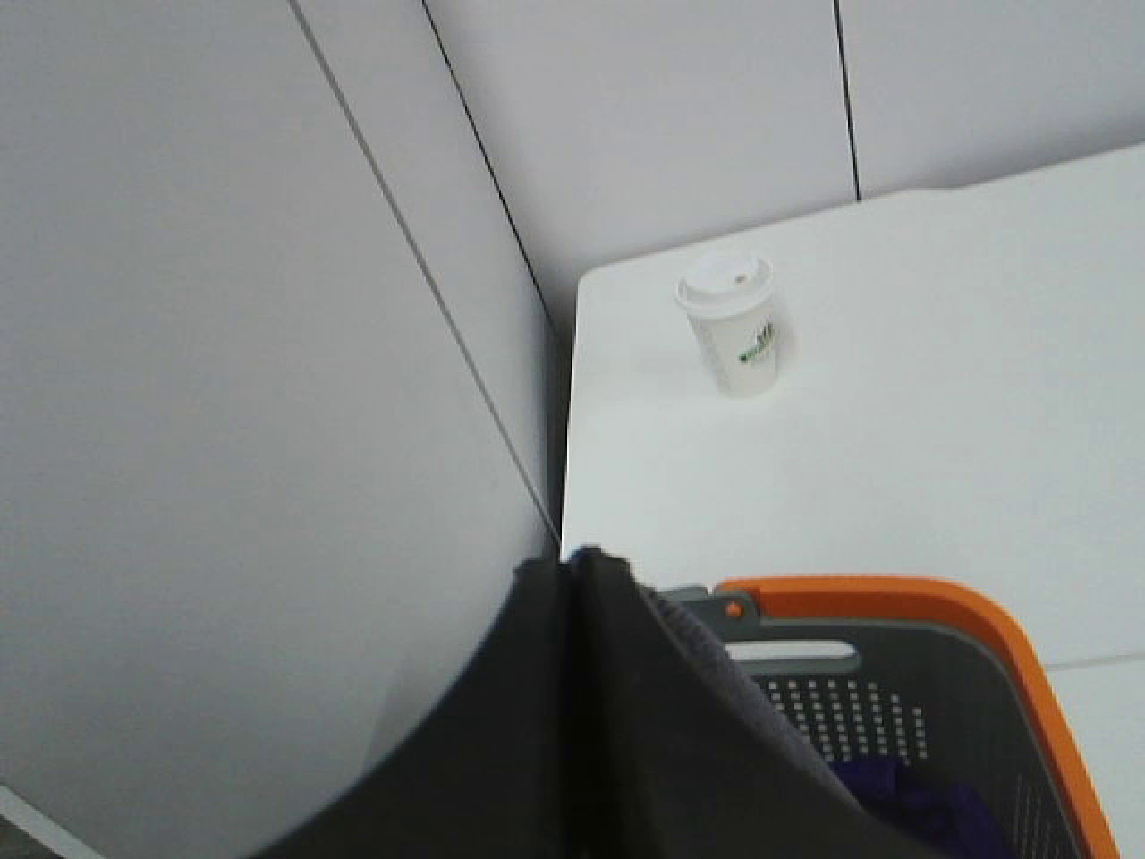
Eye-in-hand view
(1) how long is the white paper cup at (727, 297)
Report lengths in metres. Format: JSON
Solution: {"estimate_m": 0.137}
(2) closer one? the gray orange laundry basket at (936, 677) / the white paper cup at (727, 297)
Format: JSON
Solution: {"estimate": "gray orange laundry basket"}
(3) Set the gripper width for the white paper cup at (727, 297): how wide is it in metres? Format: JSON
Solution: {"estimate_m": 0.074}
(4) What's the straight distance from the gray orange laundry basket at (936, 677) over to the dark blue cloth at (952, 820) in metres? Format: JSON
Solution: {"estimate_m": 0.103}
